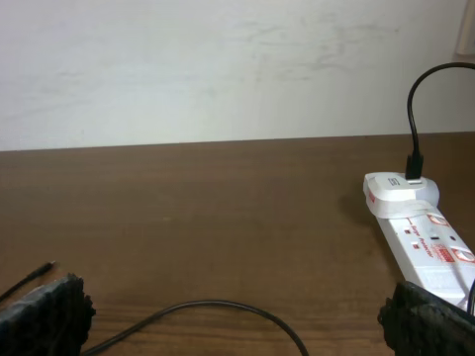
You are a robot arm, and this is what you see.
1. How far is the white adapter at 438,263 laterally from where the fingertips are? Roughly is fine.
Just about 0.18 metres right.
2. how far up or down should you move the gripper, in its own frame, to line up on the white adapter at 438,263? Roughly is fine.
You'd move 0.12 metres down.
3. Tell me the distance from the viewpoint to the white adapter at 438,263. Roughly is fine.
I'd estimate 0.29 metres.
